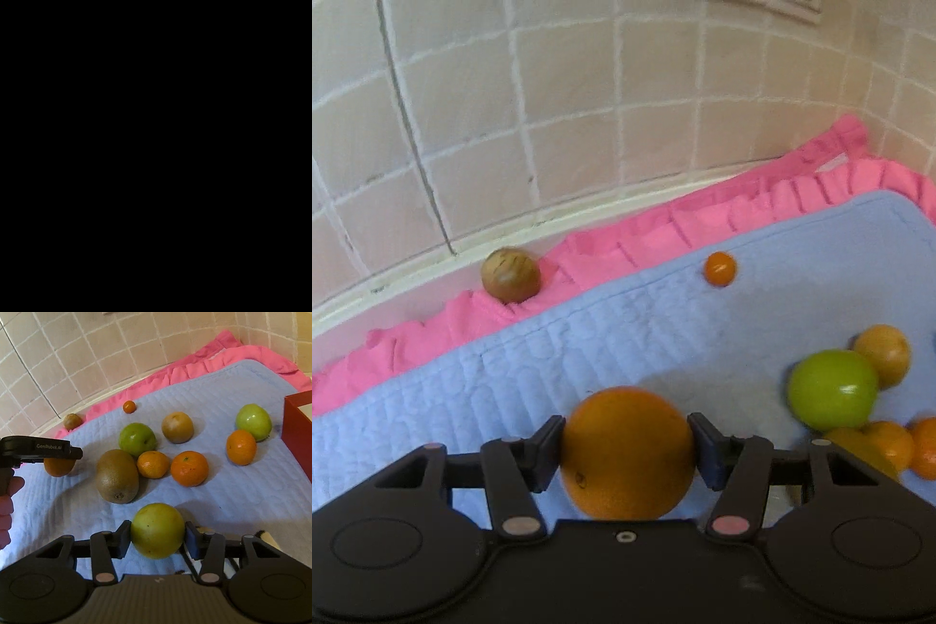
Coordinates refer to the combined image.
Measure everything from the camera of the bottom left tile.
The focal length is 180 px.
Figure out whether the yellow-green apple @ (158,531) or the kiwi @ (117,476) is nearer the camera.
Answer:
The yellow-green apple.
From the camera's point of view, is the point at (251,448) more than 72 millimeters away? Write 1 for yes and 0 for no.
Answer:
1
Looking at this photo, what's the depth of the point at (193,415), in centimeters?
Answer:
26.7 centimeters.
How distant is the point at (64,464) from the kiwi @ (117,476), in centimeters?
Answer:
10.2 centimeters.
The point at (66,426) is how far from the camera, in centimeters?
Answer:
36.1 centimeters.
